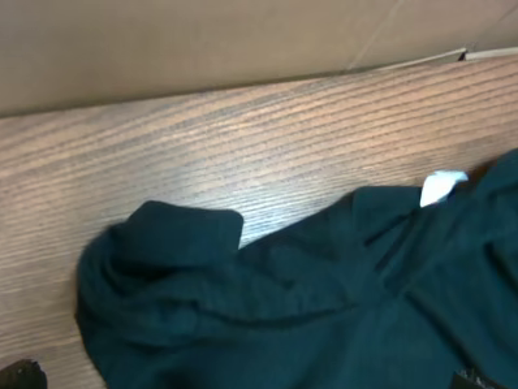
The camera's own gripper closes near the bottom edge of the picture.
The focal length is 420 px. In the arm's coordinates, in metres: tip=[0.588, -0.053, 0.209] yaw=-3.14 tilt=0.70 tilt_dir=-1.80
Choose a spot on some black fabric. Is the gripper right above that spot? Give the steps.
Black fabric: pixel (277, 349)
Spot straight below the gripper: (191, 347)
Error right in the image: about 0.061 m
Error up in the image: about -0.001 m
Image right, in the arm's axes = (cos(yaw), sin(yaw)) = (cos(-3.14), sin(-3.14)) = (-1.000, -0.002)
Image up, in the arm's axes = (-sin(yaw), cos(yaw)) = (0.002, -1.000)
Move = error right * image right + error up * image up = 0.061 * (-1.000, -0.002) + (-0.001) * (0.002, -1.000) = (-0.061, 0.001) m
Target = tip + move = (0.588, -0.053) + (-0.061, 0.001) = (0.527, -0.052) m
Distance to move = sqrt((-0.061)^2 + 0.001^2) = 0.061 m
Lined up (within 0.02 m)? 0.061 >= 0.02, so no
